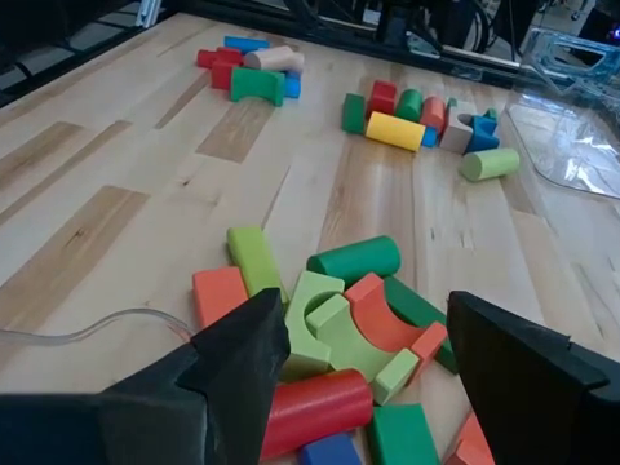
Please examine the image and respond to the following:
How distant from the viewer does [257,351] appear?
0.273ft

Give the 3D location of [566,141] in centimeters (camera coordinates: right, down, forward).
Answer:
(35.3, -12.5, 55.3)

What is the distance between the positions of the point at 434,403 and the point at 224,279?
0.480ft

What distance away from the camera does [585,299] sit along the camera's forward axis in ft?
1.066

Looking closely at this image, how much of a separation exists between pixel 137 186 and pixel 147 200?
21 mm

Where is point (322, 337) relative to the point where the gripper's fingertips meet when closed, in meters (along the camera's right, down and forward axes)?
(-0.009, 0.040, 0.123)

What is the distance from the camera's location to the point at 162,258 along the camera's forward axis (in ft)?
0.956

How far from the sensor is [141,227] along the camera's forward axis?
1.020ft

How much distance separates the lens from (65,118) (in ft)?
1.334

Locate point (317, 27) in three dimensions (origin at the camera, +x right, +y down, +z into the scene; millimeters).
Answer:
(13, -340, 690)

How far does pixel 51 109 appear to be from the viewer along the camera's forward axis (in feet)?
1.361

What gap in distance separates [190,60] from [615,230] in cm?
54.6

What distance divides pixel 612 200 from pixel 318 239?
361mm

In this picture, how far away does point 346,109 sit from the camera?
0.481 m

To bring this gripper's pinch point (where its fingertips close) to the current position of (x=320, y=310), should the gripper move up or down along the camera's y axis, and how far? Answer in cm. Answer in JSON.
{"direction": "down", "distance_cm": 2.6}

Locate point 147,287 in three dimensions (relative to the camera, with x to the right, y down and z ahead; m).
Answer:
(-0.103, 0.035, 0.272)

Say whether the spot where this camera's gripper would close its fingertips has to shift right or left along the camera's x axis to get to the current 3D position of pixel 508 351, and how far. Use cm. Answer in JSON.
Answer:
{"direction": "right", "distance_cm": 2.0}

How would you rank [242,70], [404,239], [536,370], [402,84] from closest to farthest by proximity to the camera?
[536,370], [404,239], [242,70], [402,84]

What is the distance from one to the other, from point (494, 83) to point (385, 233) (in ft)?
1.625

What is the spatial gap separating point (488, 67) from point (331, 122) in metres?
0.377

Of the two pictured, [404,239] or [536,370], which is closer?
[536,370]

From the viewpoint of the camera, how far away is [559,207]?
0.426 m

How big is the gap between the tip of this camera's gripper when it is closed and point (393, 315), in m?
0.165

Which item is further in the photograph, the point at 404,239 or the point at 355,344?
the point at 404,239

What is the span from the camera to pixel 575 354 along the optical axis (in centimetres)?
6.7

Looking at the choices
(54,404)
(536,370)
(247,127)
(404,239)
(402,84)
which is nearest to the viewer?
(54,404)

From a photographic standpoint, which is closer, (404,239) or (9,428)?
(9,428)
